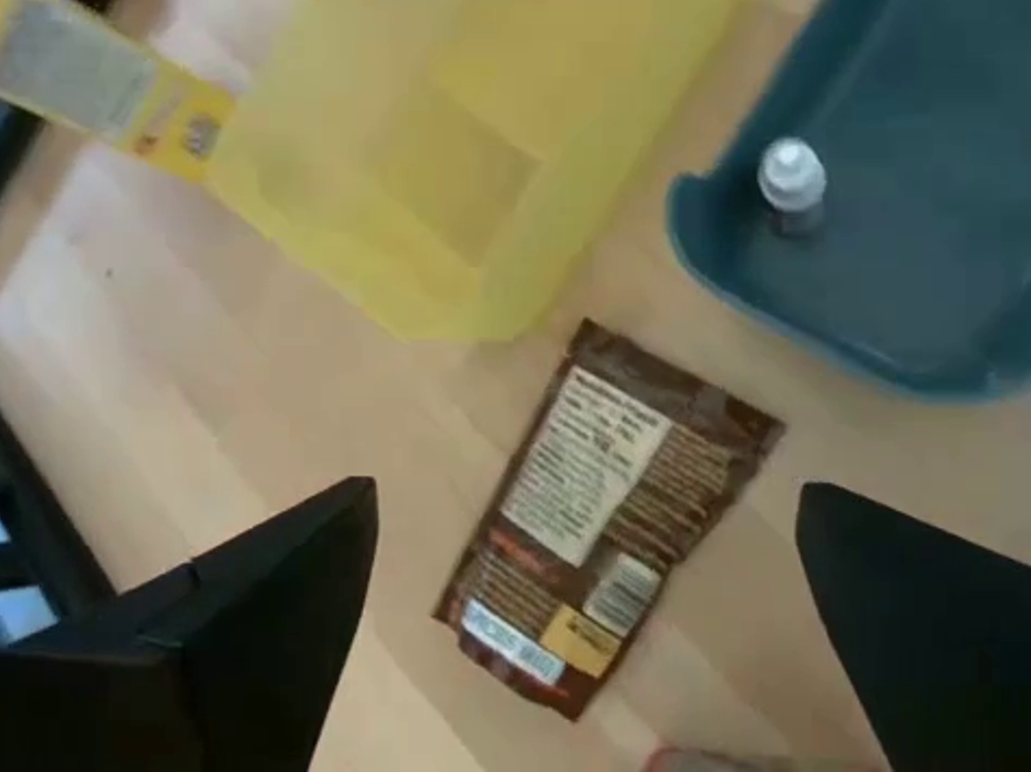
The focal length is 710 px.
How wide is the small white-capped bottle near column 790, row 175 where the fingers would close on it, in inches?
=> 0.7 inches
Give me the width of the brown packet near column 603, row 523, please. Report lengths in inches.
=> 2.8 inches
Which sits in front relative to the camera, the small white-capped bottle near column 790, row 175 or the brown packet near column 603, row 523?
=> the small white-capped bottle
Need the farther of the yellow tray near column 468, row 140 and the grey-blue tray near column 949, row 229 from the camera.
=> the yellow tray
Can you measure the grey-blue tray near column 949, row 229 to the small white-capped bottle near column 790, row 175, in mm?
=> 61 millimeters
